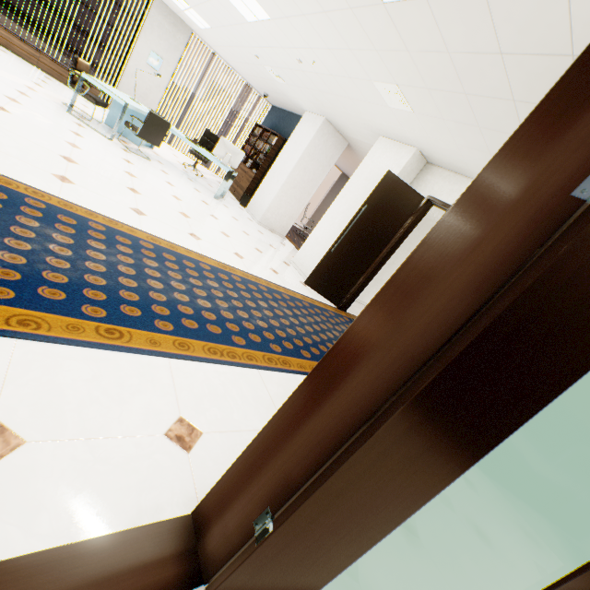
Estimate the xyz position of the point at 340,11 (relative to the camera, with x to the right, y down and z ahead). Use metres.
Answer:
(0.47, -2.94, 3.06)

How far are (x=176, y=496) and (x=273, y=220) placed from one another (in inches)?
289

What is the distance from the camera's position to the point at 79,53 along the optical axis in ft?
150

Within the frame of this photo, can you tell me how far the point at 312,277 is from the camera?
5.60 meters

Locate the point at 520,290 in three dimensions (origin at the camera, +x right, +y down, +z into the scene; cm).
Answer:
(49, -1, 65)

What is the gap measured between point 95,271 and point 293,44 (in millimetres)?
4621

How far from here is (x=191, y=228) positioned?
14.1ft

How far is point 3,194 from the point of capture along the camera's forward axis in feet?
7.38

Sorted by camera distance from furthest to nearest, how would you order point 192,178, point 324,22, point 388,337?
point 192,178, point 324,22, point 388,337

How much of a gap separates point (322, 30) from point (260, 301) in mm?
3429

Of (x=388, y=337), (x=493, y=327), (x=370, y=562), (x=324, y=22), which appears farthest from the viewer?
(x=324, y=22)

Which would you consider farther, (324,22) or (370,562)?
(324,22)

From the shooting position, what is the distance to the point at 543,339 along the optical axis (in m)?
0.70

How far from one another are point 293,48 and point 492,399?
5.75 m

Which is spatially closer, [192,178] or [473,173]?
[473,173]

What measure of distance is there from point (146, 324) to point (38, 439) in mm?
955

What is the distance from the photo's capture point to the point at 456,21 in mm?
2240

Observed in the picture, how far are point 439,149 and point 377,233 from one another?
1.54 m

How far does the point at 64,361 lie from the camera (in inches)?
58.2

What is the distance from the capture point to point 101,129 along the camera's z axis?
5859 mm

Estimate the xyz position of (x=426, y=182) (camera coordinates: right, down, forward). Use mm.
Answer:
(2279, -1959, 5117)

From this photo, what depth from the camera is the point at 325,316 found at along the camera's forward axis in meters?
4.75

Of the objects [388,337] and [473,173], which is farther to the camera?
[473,173]
